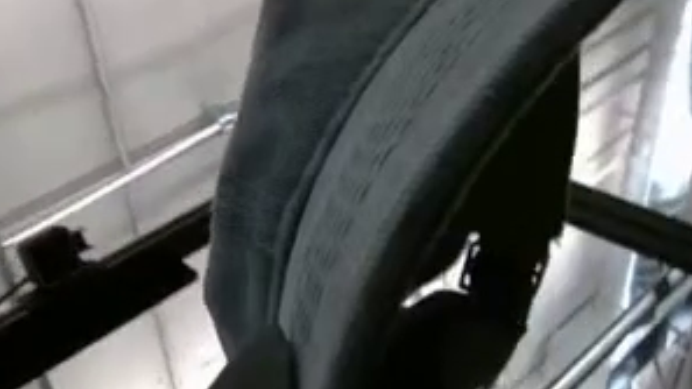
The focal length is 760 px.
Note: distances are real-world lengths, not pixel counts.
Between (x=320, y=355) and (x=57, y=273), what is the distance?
632mm

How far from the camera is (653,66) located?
427.4 centimetres

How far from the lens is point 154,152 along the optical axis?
7.718 ft

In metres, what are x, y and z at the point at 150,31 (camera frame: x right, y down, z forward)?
(-0.586, -0.486, 2.197)

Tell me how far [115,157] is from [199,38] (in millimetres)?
455

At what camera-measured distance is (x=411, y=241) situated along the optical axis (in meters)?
0.080

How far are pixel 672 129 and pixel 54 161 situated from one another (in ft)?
11.264

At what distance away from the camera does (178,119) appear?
2.391 meters

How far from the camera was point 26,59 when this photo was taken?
1.945 metres

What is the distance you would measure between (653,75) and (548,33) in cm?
452.5

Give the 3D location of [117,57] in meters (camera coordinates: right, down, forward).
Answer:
(-0.672, -0.404, 2.147)

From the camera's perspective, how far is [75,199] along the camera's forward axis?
2190 mm

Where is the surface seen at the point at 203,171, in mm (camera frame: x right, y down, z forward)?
(-483, -78, 2495)

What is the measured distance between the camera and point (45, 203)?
84.00 inches

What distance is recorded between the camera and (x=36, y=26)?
76.12 inches

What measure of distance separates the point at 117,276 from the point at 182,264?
0.074m

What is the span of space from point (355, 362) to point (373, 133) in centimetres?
2.9

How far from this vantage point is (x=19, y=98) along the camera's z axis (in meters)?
1.973
